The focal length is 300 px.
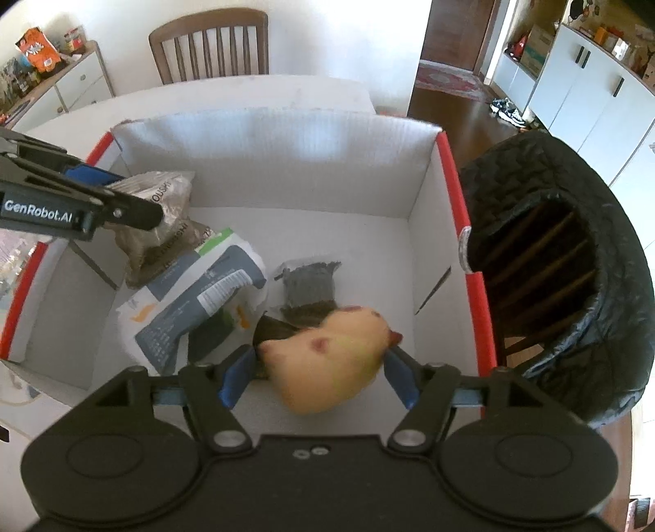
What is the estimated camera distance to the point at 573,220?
1.236ft

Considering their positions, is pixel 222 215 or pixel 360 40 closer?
pixel 222 215

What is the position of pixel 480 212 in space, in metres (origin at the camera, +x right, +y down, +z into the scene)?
(0.289, -0.123, 0.494)

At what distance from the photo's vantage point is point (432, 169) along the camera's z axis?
0.21 m

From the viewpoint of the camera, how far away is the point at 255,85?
413 millimetres

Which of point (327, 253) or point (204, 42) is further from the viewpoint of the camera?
point (204, 42)

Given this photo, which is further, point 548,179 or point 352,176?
point 548,179

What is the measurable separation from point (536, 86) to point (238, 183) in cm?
243.6

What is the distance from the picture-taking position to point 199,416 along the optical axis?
0.06 m

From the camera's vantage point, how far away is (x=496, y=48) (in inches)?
68.49

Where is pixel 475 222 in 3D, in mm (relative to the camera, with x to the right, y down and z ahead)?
(283, -107, 508)

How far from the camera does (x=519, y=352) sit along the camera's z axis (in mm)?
512

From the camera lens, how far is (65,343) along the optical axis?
0.17 meters

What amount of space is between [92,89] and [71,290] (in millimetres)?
1216

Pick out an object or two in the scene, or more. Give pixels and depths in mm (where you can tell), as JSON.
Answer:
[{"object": "crinkled grey-brown snack packet", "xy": [176, 202]}, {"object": "dark packet", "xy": [308, 282], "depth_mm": 226}, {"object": "wooden chair", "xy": [211, 20]}]

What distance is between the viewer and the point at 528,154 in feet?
1.30

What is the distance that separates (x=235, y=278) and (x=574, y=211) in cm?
43.7

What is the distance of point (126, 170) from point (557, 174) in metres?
0.57
